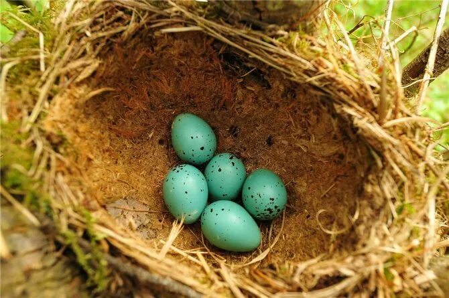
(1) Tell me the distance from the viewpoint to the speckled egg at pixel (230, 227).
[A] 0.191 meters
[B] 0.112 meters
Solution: A
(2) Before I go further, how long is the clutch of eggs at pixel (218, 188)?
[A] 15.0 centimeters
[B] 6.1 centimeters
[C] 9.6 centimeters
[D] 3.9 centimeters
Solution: B
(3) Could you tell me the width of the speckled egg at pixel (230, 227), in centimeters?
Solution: 1.9 centimeters.
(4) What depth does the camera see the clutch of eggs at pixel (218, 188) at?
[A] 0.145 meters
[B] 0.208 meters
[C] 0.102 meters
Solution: B
